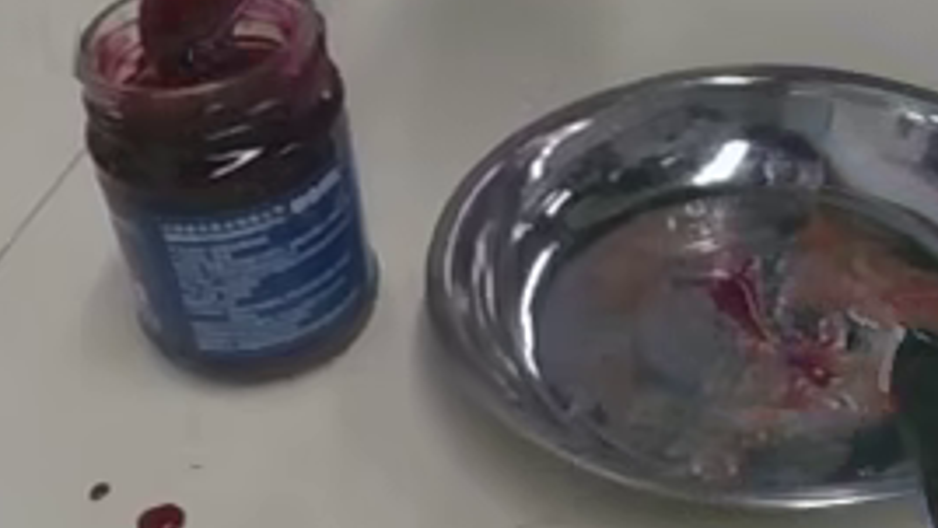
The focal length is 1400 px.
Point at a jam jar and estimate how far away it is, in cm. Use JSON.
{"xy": [222, 159], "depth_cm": 28.2}
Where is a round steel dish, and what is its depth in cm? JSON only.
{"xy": [680, 277], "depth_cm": 31.8}
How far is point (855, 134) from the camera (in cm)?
32.3
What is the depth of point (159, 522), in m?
0.293
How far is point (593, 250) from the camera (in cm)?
32.9
